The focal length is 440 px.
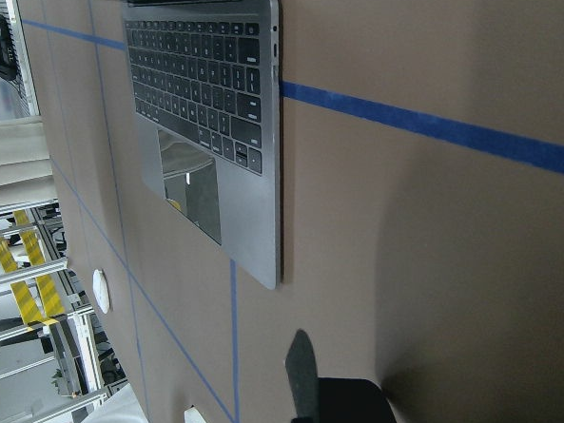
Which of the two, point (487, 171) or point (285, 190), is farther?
point (285, 190)

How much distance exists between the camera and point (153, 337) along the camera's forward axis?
71.2cm

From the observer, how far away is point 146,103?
46.6 centimetres

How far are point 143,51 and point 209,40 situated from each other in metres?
0.148

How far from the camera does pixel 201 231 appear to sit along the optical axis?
0.433 m

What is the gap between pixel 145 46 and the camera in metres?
0.430

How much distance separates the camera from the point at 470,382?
0.704 feet

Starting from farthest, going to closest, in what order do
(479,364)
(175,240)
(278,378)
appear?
(175,240) > (278,378) > (479,364)

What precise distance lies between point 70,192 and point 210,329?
2.275ft

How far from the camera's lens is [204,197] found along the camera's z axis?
0.403 m

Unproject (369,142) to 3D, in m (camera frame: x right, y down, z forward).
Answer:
(0.046, -0.036, 0.231)

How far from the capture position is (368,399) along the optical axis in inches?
9.35

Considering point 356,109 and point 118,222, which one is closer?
point 356,109

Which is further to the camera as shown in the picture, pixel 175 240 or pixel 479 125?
pixel 175 240

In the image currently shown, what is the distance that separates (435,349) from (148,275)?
0.500m

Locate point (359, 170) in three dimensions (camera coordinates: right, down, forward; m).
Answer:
(0.042, -0.022, 0.241)

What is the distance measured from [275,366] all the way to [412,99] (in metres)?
0.264

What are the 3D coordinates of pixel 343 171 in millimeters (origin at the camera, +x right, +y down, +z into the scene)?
(35, -23, 251)

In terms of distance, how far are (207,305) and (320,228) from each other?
0.791ft

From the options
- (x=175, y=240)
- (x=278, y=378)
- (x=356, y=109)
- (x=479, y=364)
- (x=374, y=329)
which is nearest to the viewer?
(x=479, y=364)

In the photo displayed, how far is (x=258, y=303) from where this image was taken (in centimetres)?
37.7

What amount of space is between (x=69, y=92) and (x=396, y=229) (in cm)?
75.4

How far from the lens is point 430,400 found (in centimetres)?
23.9
